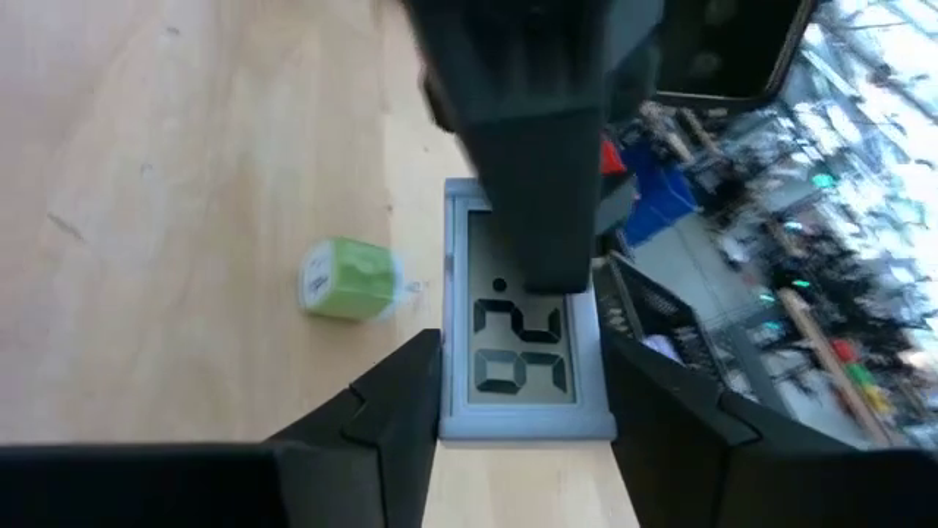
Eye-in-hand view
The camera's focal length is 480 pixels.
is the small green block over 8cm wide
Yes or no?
no
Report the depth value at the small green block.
roughly 18.7cm
